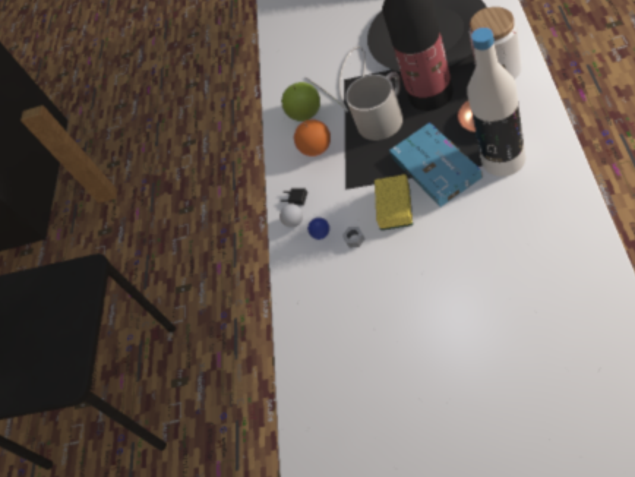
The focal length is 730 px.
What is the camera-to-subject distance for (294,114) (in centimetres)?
142.4

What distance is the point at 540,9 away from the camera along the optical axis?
2.71 m

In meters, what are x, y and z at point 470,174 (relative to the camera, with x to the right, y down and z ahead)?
(0.265, -0.110, 1.245)

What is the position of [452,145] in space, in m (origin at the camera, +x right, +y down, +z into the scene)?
(0.244, -0.167, 1.289)

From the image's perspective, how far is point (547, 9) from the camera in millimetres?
2700

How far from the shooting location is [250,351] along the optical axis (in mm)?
2314

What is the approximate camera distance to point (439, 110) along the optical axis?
54.04 inches

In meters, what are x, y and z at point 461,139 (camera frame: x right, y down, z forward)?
(0.266, -0.182, 1.320)

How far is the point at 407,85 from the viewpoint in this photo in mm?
1347

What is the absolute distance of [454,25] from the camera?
58.14 inches

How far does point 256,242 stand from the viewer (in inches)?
99.77

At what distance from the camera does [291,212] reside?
1299 mm
